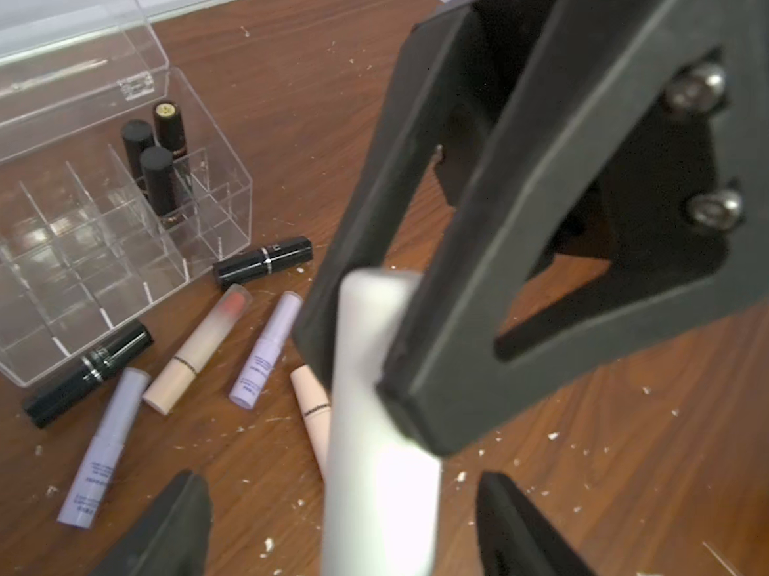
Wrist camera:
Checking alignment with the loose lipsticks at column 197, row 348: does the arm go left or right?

left

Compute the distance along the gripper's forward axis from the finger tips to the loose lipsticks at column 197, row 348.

about 166 millimetres

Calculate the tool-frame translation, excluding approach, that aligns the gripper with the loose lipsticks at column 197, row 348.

left: 92 millimetres and down: 110 millimetres

